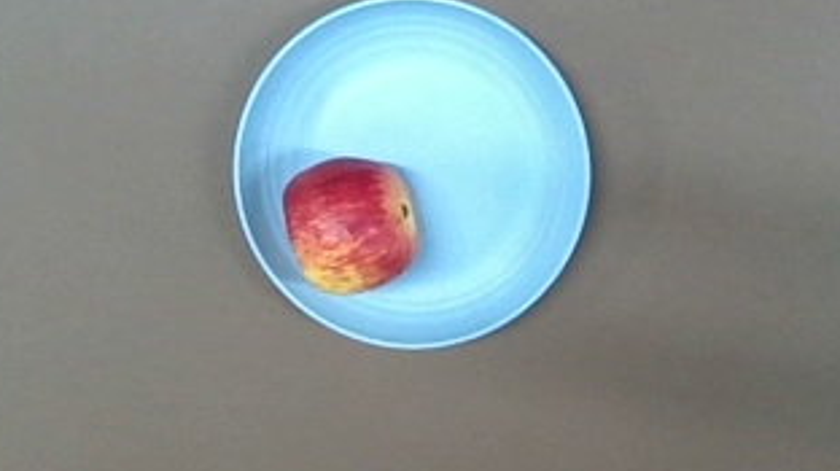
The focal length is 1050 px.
**Question:** What's the depth to the apple? Answer in a sentence.
**Answer:** The z-distance from the camera to the apple is 543 mm.

**Question:** the depth at the blue plate? Answer in a sentence.
**Answer:** The distance between the camera and the blue plate comes out to 591 mm.

**Question:** I'd like to know the width of the apple. Answer in a sentence.
**Answer:** The apple measures 67 mm across.

**Question:** If you stretched a string from the apple at <348, 205> straight to the blue plate at <426, 84>, how long would it be? Answer in a sentence.
**Answer:** A straight line from the apple at <348, 205> to the blue plate at <426, 84> would be 93 mm long.

